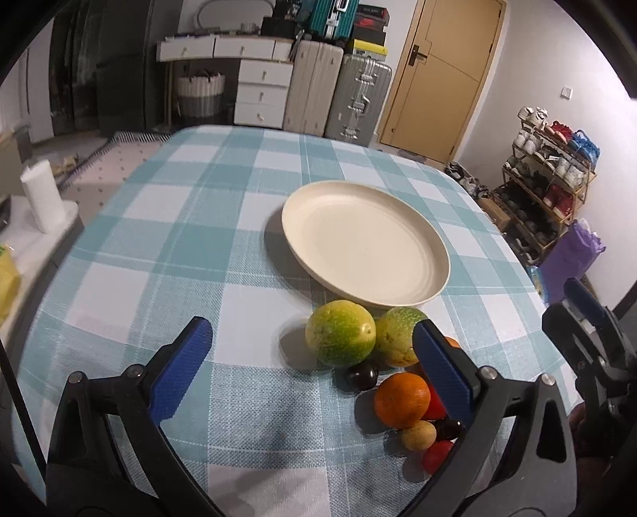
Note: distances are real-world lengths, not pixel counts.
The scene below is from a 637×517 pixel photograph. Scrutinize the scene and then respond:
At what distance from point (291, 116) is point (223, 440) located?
5.758 feet

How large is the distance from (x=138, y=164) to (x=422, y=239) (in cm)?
152.0

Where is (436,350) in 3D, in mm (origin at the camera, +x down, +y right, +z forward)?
(44, 53, 89)

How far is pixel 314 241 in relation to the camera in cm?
26.5

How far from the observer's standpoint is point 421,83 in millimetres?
1712

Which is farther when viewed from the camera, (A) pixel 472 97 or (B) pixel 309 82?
(A) pixel 472 97

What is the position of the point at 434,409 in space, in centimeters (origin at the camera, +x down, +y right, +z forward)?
(11.8, 9.0, 13.5)

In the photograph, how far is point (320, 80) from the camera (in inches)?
52.53

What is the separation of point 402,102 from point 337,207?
217.7cm

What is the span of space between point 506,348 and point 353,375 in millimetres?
217

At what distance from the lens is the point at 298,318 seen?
0.200 metres

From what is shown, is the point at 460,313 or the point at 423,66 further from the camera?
the point at 423,66

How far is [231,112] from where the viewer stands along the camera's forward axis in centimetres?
152.9

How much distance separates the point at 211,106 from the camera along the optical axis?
1415mm

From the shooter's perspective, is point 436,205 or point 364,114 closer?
point 436,205

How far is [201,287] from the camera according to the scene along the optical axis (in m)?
0.199

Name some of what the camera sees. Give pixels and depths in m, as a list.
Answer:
- teal-and-white checked tablecloth [167,255]: 0.214 m

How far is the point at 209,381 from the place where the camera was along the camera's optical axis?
145 mm
